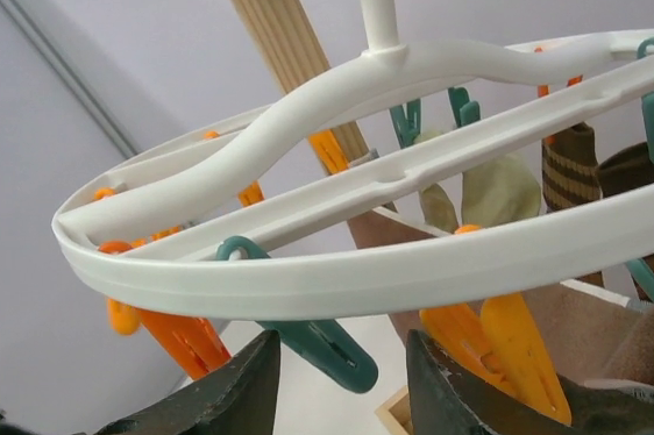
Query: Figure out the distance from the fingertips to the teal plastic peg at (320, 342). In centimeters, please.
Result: 1.2 centimeters
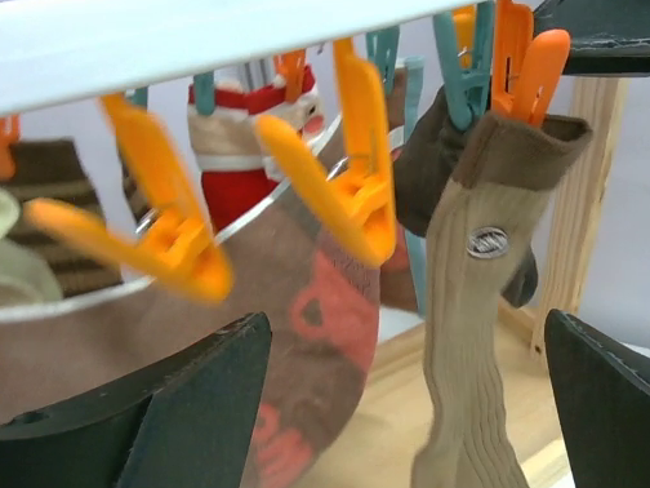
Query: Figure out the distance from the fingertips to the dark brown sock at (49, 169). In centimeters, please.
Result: 30.7 centimeters
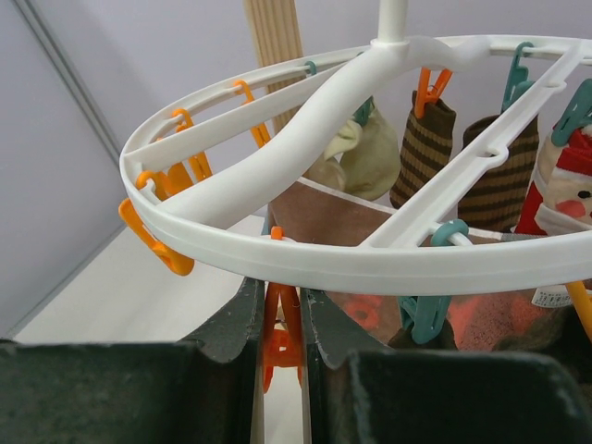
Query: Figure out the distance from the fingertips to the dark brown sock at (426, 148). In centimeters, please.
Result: 29.1 centimeters
